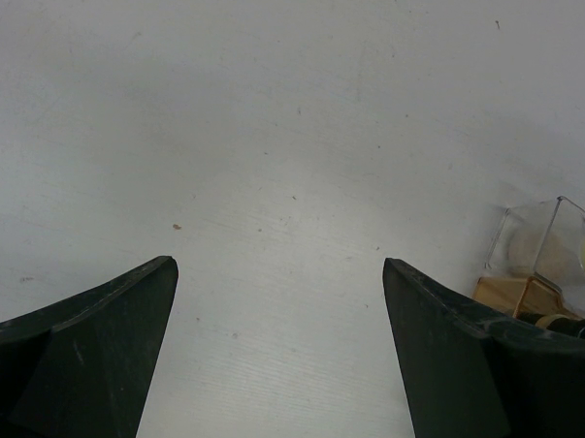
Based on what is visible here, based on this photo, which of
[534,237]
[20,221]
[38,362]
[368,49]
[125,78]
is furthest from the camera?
[368,49]

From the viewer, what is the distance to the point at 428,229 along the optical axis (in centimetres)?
38.1

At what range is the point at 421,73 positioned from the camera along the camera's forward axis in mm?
393

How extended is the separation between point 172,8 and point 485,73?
0.33 meters

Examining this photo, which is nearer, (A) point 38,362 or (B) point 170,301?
(A) point 38,362

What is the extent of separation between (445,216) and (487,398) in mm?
340

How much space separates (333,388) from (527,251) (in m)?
0.22

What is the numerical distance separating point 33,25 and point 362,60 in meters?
0.29

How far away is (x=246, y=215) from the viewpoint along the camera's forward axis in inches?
13.27

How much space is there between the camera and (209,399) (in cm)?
31.6

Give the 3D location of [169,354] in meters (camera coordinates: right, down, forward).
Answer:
(-0.102, 0.112, 0.312)

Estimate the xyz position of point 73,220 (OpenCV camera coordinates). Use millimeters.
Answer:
(-176, 1, 302)

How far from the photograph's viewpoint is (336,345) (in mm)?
347

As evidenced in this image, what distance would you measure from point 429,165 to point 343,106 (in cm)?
10.6

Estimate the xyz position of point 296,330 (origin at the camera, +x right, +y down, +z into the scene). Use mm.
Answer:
(3, 100, 339)

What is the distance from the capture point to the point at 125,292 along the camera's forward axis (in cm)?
10.6

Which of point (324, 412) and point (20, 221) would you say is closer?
point (20, 221)

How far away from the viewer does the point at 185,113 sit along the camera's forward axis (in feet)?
1.09

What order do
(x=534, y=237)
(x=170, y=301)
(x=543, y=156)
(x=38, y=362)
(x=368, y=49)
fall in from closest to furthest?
(x=38, y=362), (x=170, y=301), (x=534, y=237), (x=368, y=49), (x=543, y=156)

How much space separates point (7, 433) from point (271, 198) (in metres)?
0.28

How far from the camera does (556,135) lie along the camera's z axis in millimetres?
431

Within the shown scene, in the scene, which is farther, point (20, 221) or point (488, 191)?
point (488, 191)

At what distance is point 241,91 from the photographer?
13.56 inches
